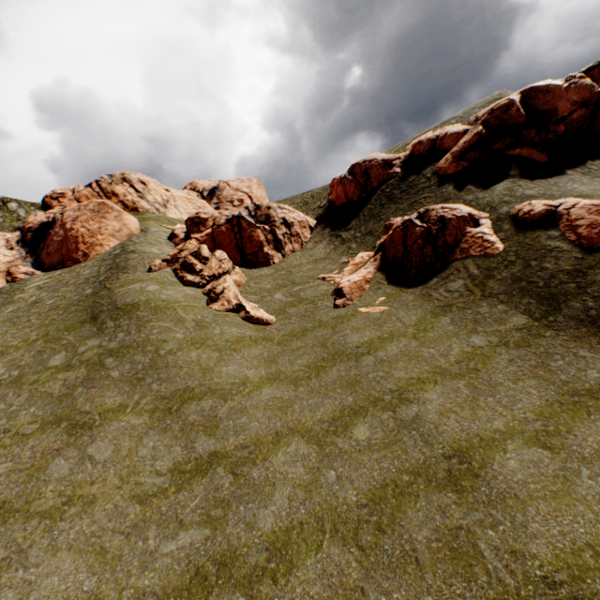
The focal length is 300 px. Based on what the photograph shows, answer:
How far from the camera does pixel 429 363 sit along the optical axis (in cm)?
1258

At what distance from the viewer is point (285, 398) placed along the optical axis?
1273 centimetres

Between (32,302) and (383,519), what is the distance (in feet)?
84.3

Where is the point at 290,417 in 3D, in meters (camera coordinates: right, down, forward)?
(-0.39, 4.65, 11.87)

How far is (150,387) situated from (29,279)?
20763 mm

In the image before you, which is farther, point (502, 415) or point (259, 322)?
point (259, 322)

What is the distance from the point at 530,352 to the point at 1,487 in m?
19.7

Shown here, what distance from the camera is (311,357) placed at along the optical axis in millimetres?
14805

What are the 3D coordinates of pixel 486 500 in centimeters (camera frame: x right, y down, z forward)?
(488, 525, 787)

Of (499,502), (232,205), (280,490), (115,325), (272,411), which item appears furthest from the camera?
(232,205)

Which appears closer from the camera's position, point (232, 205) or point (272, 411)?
point (272, 411)

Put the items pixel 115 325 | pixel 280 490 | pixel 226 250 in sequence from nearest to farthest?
pixel 280 490
pixel 115 325
pixel 226 250

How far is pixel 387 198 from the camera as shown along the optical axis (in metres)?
26.1

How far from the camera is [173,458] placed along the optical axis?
11008mm

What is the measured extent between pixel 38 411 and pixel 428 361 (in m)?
16.8

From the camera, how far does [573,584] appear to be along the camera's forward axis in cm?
617

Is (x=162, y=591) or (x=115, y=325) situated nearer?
(x=162, y=591)

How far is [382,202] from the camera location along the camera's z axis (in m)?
26.2

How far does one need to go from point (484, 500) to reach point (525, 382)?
4.76 m

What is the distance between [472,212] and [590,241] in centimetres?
587

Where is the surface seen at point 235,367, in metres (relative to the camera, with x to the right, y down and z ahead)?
(-3.14, 3.28, 14.67)

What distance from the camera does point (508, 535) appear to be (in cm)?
716

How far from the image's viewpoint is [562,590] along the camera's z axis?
244 inches
